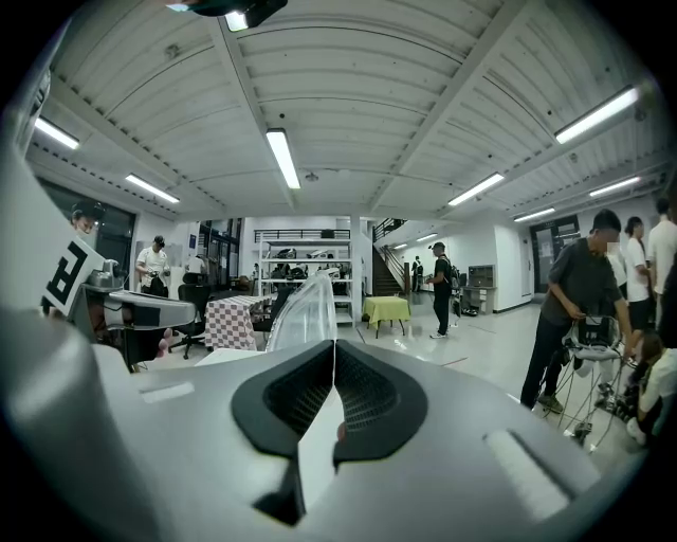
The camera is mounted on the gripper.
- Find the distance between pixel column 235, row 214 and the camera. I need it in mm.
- 3818mm.
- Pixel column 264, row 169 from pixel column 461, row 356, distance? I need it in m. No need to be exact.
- 4.36m.
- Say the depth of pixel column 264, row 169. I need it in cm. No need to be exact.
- 247cm.
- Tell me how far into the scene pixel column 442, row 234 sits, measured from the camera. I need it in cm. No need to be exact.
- 487cm.
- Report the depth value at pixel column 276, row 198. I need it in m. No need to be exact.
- 3.60m.
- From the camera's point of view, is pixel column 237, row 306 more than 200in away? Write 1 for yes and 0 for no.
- 0
